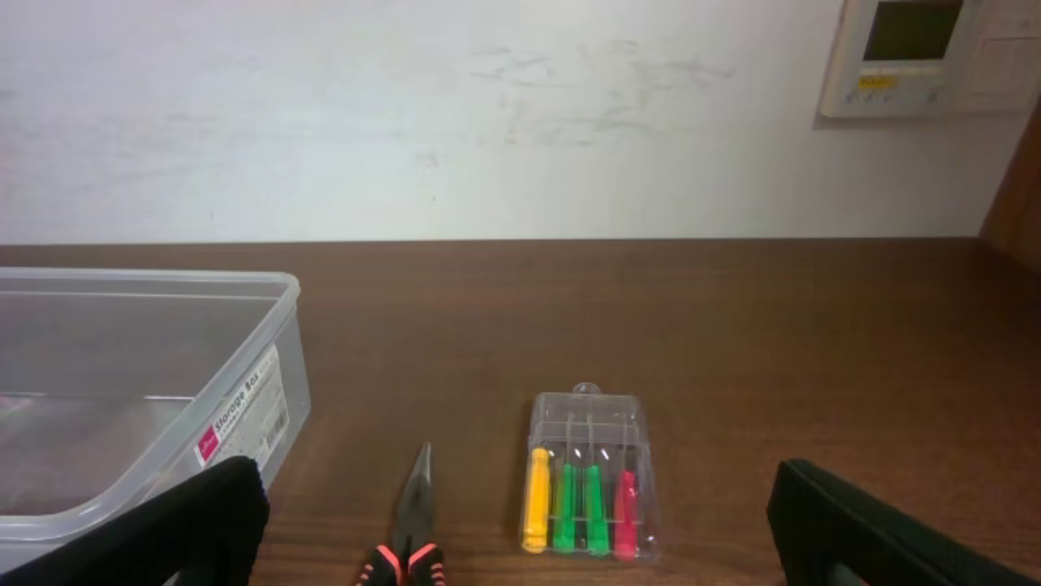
Query: Give your best guess for how wide the container at pixel x=591, y=497 is. Measure in m.
Result: 0.074
Query: Give me the range from the camera to the container at pixel x=591, y=497. Measure in m.
Result: 0.300
